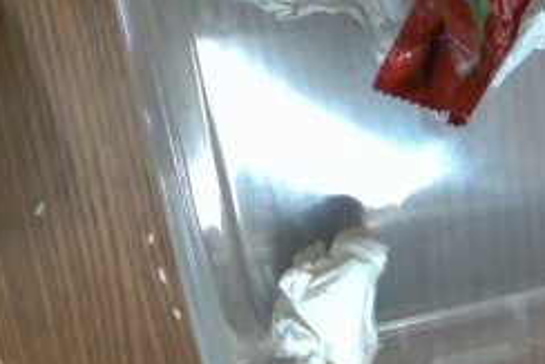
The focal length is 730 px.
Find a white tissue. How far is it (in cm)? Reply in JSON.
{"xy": [322, 318], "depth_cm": 24.3}
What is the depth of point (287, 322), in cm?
24.9
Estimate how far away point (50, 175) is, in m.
0.253
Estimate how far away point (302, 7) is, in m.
0.219
